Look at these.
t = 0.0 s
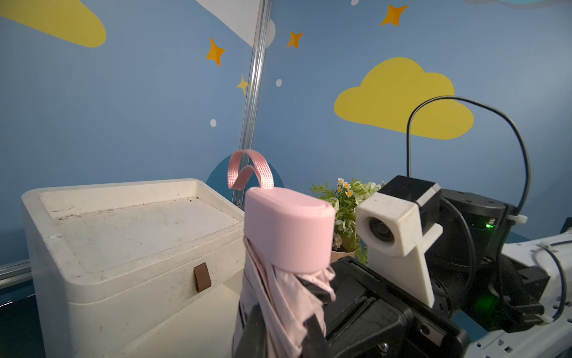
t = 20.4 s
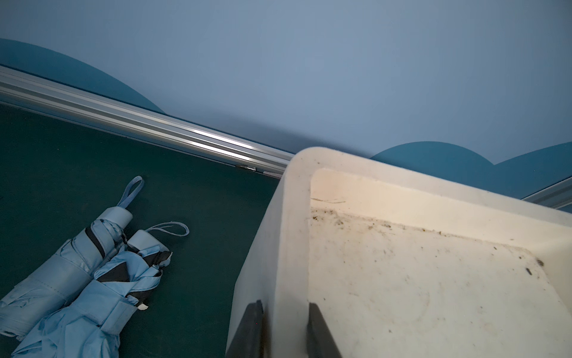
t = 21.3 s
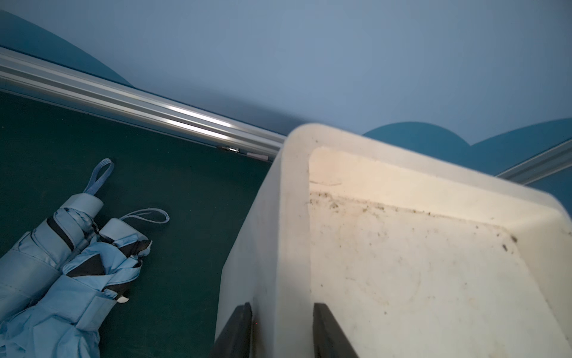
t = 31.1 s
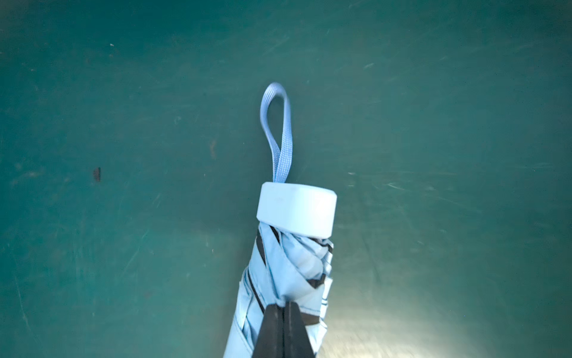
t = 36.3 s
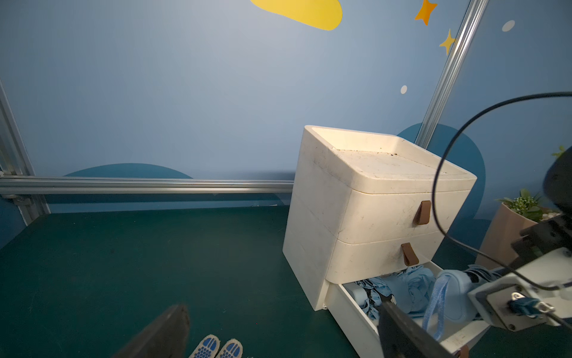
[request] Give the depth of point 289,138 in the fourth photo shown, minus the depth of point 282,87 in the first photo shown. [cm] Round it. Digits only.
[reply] -56
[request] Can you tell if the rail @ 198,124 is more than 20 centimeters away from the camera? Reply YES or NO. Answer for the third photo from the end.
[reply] YES
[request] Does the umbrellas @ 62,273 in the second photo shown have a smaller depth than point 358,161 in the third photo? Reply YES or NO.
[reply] NO
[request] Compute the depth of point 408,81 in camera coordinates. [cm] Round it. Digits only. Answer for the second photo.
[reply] 29
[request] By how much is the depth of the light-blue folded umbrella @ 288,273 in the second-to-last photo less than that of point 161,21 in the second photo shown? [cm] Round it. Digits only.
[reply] 17
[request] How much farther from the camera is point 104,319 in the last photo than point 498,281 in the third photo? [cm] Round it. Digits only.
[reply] 11
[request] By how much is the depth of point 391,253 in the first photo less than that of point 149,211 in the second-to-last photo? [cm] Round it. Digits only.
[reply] 4
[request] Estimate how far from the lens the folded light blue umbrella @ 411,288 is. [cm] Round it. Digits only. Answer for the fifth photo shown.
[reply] 35
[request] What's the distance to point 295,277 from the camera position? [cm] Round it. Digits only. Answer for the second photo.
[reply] 9
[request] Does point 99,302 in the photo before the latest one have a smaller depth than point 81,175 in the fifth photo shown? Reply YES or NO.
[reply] YES
